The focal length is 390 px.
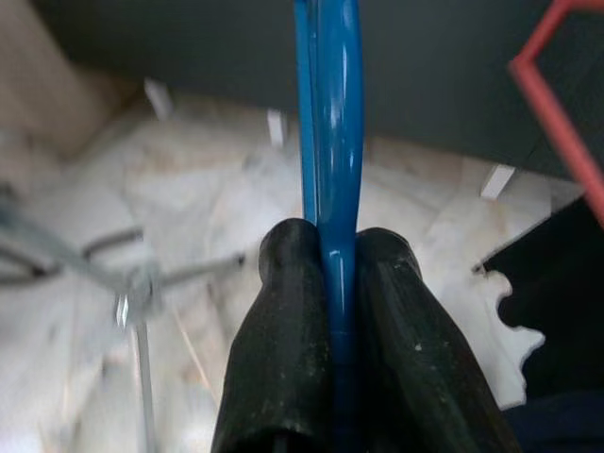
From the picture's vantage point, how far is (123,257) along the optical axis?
912mm

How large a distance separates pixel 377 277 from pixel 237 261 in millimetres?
816

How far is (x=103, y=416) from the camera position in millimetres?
735

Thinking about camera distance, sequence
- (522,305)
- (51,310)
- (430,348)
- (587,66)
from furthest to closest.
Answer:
(51,310)
(587,66)
(522,305)
(430,348)

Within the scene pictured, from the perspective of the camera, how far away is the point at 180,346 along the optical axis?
798mm

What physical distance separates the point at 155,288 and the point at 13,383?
49.4 centimetres

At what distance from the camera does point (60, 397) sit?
2.488 ft

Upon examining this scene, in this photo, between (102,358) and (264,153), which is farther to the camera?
(264,153)

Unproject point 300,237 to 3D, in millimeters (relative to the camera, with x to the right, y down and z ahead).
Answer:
(-1, 3, 84)

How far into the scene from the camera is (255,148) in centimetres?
106.9

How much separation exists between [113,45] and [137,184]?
341 mm

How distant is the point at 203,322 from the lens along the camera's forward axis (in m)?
0.82

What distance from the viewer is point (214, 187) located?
1006 mm

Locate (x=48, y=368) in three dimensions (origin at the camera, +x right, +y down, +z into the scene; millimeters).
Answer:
(-544, 309, 789)

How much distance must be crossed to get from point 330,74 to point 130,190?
105.5 cm

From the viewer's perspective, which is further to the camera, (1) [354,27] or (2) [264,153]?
(2) [264,153]

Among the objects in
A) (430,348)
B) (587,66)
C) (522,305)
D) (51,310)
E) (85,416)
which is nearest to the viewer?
(430,348)

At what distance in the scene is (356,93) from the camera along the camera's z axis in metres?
0.08

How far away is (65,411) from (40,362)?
12.6 centimetres

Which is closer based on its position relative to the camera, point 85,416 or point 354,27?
point 354,27

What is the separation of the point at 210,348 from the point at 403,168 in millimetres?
643

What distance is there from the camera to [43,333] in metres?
0.83

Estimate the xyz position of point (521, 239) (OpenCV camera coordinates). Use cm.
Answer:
(26.9, 2.2, 47.8)
